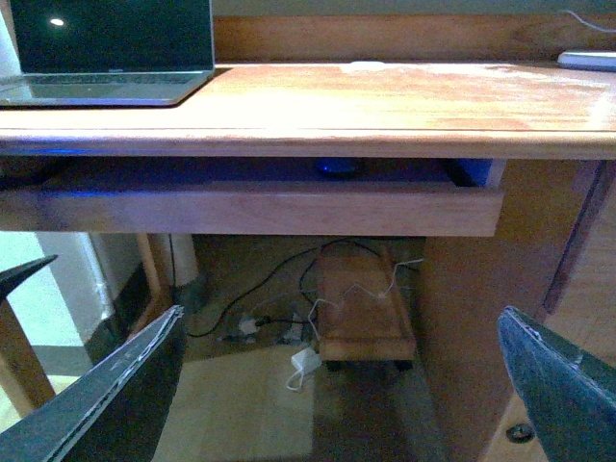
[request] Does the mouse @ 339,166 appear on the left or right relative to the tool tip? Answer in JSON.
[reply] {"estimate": "right"}
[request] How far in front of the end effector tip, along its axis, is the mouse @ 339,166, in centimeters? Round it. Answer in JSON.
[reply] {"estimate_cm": 30}
